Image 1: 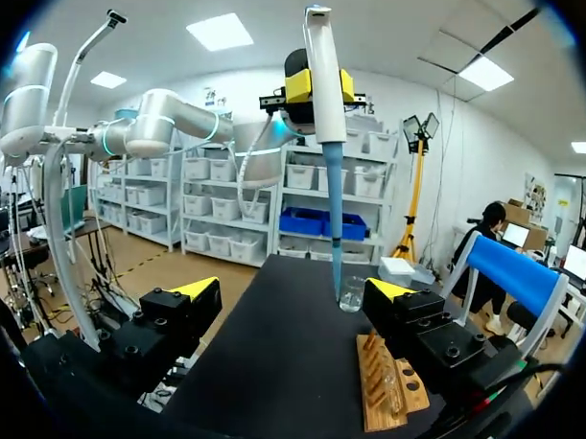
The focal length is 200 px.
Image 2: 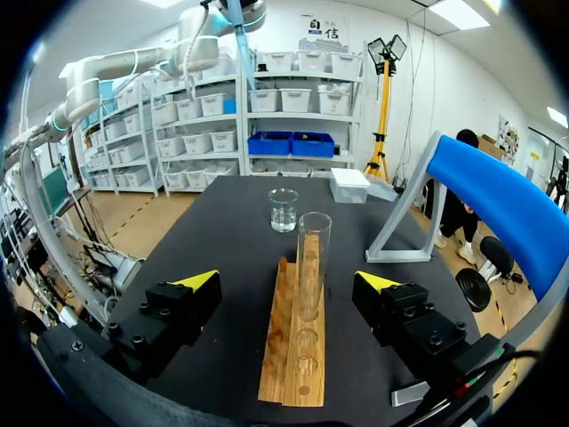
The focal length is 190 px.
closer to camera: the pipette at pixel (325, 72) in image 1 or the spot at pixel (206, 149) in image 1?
the pipette at pixel (325, 72) in image 1
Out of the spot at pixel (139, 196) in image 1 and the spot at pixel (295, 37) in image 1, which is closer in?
the spot at pixel (295, 37) in image 1
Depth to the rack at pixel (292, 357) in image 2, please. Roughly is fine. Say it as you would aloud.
thirteen centimetres
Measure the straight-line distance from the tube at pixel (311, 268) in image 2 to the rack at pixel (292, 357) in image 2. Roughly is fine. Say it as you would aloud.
ten centimetres
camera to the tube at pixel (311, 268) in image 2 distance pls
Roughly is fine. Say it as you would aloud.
thirteen centimetres
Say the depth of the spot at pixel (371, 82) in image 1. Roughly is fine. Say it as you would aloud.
two hundred three centimetres
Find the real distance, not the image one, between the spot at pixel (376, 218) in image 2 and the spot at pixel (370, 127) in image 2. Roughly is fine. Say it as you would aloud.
two hundred four centimetres
